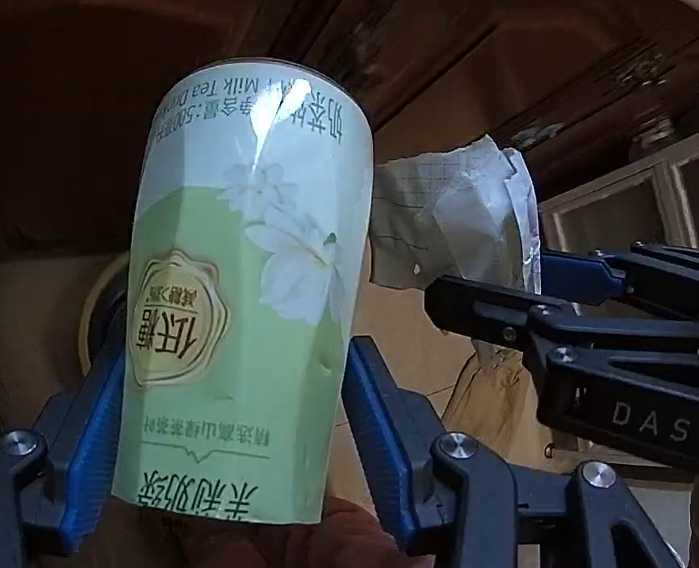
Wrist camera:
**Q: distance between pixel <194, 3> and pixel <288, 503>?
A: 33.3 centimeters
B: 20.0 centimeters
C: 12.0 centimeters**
B: 20.0 centimeters

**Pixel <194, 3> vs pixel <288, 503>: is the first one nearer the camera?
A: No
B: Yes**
A: No

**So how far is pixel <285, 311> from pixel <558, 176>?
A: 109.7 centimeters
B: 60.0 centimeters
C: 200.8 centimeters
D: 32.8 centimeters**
A: 109.7 centimeters

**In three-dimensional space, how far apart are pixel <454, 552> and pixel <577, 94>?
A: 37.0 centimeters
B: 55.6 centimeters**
B: 55.6 centimeters

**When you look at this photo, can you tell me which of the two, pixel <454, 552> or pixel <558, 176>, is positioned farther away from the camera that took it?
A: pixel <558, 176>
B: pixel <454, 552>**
A: pixel <558, 176>

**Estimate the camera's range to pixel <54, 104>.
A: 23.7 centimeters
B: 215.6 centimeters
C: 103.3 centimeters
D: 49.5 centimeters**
A: 23.7 centimeters

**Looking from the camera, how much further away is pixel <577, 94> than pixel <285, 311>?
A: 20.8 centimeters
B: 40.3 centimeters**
B: 40.3 centimeters

